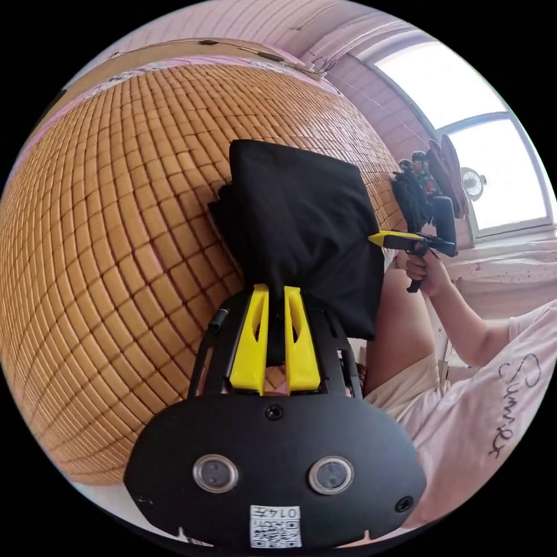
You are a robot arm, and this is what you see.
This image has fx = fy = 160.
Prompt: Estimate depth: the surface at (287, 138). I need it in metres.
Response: About 0.31 m

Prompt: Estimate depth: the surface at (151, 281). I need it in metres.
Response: About 0.16 m

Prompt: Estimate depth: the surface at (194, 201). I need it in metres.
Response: About 0.20 m

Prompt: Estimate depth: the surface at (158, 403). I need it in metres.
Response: About 0.14 m

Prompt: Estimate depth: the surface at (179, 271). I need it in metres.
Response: About 0.18 m

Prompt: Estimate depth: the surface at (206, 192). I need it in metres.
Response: About 0.21 m

